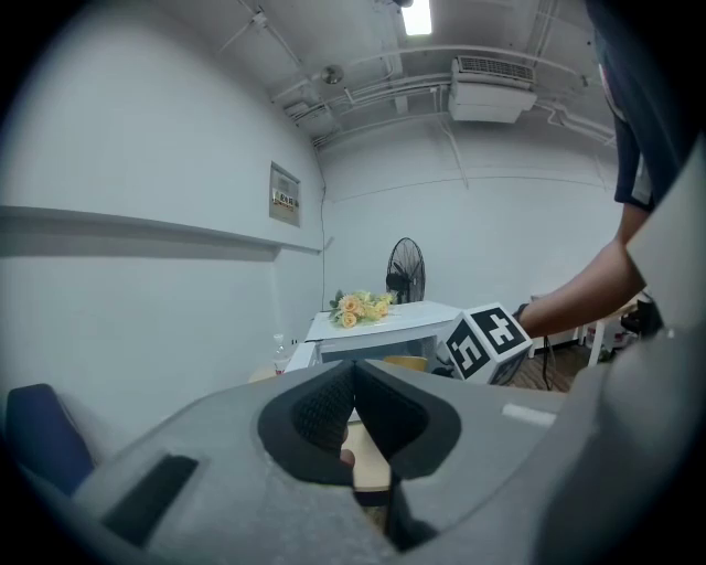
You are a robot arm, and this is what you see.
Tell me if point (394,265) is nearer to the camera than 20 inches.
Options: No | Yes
No
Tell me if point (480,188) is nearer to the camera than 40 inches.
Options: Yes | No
No
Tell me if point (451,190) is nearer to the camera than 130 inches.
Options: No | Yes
Yes
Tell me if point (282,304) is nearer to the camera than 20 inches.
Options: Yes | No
No
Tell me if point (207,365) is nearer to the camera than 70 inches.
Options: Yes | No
Yes
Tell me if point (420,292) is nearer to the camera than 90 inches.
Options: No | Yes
Yes
